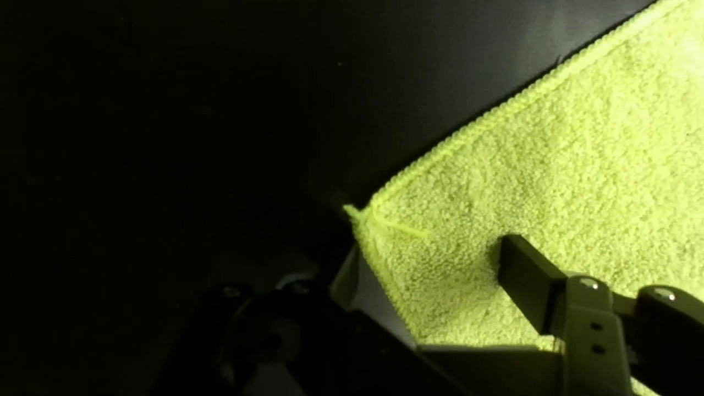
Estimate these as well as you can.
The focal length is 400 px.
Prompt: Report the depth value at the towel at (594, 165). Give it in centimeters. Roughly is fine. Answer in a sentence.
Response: The towel at (594, 165) sits 16 cm from the camera.

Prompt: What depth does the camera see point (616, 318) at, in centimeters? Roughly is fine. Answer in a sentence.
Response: Relative to the camera, point (616, 318) sits at a depth of 10 cm.

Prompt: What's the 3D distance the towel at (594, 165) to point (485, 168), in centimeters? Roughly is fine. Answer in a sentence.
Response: A straight line from the towel at (594, 165) to point (485, 168) would be 4 cm long.

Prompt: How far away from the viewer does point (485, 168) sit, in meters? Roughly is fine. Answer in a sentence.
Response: Seen from the camera, point (485, 168) lies at a depth of 0.15 m.

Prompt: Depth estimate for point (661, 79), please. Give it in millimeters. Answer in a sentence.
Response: Point (661, 79) appears at a camera distance of 152 mm.

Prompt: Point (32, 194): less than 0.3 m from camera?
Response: Yes

